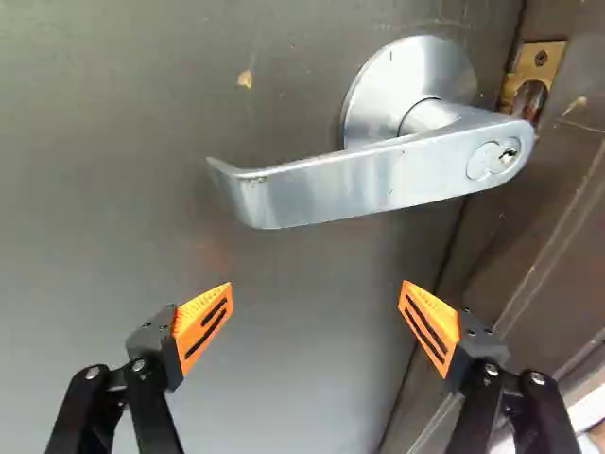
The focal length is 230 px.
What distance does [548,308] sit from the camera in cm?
14.1

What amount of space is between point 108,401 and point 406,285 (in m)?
0.18

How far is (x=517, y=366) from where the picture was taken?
163 mm

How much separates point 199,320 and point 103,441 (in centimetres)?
6.4

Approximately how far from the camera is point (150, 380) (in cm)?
9.6

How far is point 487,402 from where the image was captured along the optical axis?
0.291ft

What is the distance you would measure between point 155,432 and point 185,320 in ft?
0.21

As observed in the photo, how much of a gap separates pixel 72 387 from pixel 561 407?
0.668 feet

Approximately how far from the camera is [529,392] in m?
0.09

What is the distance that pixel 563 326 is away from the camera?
13.5cm

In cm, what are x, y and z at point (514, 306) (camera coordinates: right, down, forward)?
(14.4, 4.9, 15.6)

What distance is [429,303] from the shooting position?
14.7cm

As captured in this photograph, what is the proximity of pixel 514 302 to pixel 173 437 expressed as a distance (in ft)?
0.68

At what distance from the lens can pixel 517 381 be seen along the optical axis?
0.331 feet

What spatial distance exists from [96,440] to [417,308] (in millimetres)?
175

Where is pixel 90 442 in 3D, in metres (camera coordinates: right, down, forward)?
(-0.081, 0.075, 0.077)

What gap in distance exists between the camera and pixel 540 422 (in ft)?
0.27

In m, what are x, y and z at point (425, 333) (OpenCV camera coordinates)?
(0.073, 0.061, 0.143)
